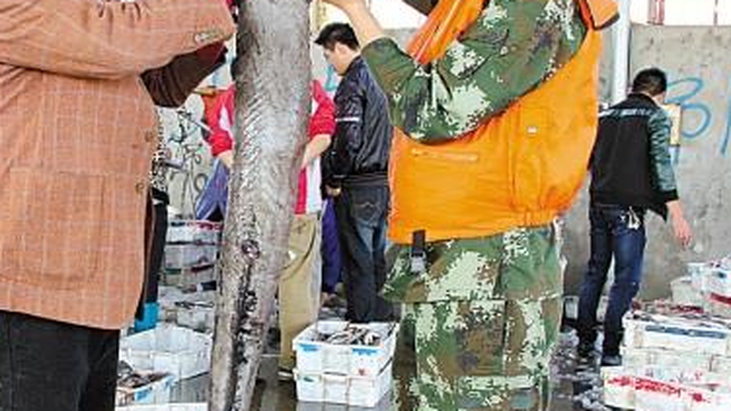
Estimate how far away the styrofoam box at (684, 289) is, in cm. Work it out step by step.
Endpoints: (670, 296), (703, 296)
True span ≈ 25.5 cm
Span in the image = 703 - 670 = 33 px
Focal length ≈ 1270 px
Distance = focal length · true span / span in the image = 1270 · 25.5 / 33 = 981.4 cm
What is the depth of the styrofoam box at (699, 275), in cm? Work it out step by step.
Endpoints: (701, 262), (701, 292)
True span ≈ 22.5 cm
Span in the image = 292 - 262 = 30 px
Distance = focal length · true span / span in the image = 1270 · 22.5 / 30 = 952.5 cm
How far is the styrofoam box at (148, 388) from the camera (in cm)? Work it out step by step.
Endpoints: (116, 391), (173, 388)
True span ≈ 30.6 cm
Span in the image = √((173 - 116)² + (391 - 388)²) = 57 px
Distance = focal length · true span / span in the image = 1270 · 30.6 / 57 = 681.8 cm
